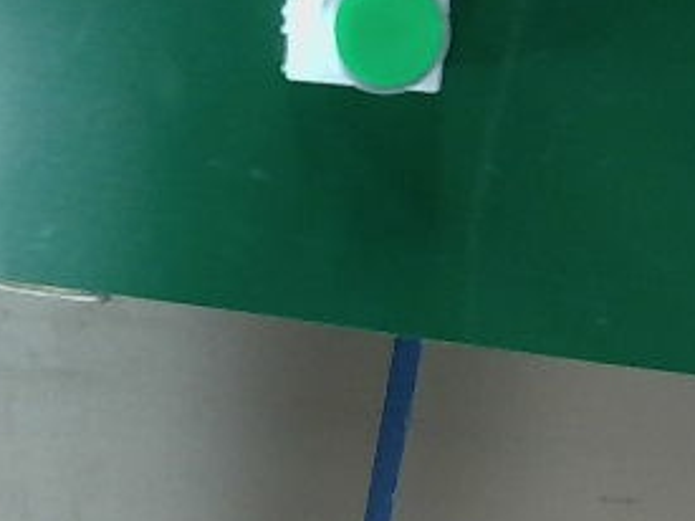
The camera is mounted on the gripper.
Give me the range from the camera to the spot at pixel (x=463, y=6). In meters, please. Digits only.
0.315

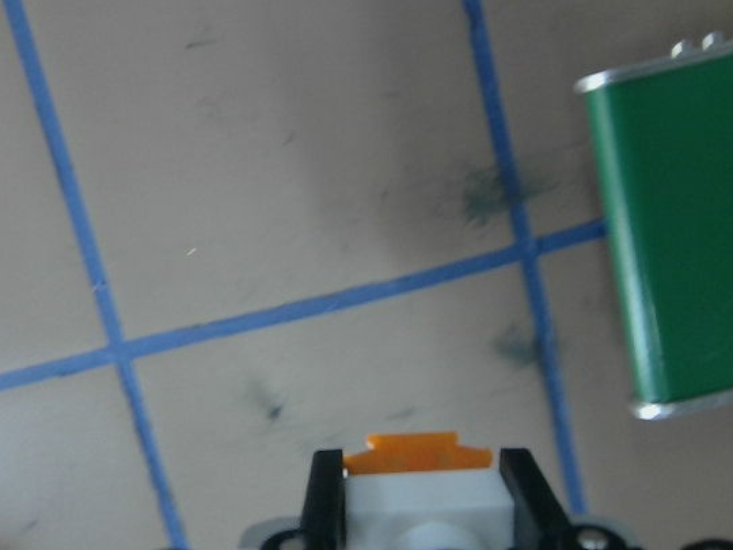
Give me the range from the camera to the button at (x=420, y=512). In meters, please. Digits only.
0.138

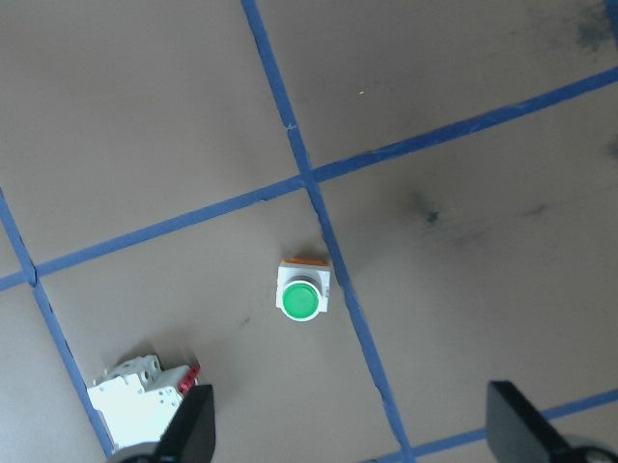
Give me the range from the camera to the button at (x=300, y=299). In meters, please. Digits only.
0.278

